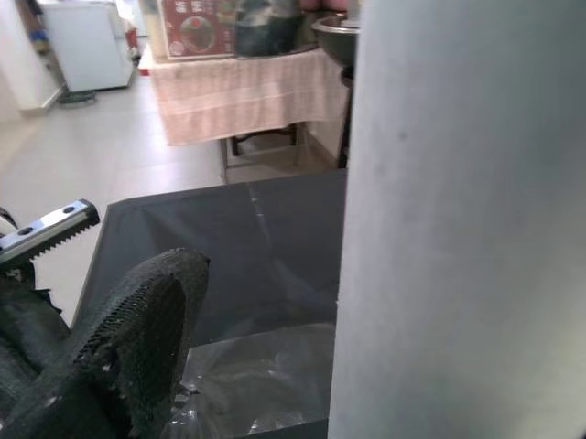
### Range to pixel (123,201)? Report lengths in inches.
16.2

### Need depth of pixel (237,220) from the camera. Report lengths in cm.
37.6

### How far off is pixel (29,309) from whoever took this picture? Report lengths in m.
0.144

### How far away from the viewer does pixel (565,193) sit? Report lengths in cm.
4.5

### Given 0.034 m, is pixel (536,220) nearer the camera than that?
no

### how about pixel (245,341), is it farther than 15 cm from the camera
yes

